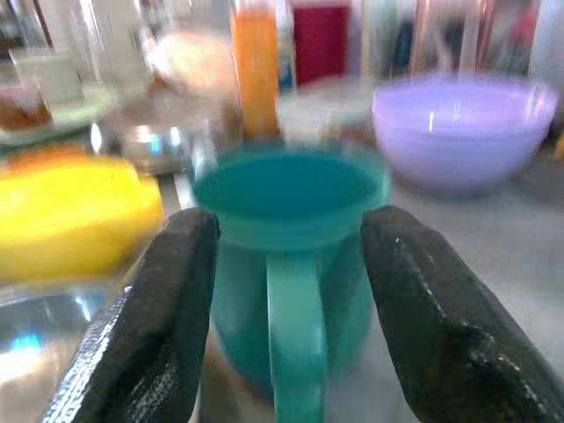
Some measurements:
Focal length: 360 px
Give me the depth of point (315, 295).
Answer: Roughly 9.5 cm.
What's the depth to point (40, 339)?
Answer: I'd estimate 16.1 cm.
Give me the depth of point (530, 16).
Answer: About 36.7 cm.
Estimate the distance that separates point (406, 158) and point (315, 295).
Answer: I get 20.9 cm.
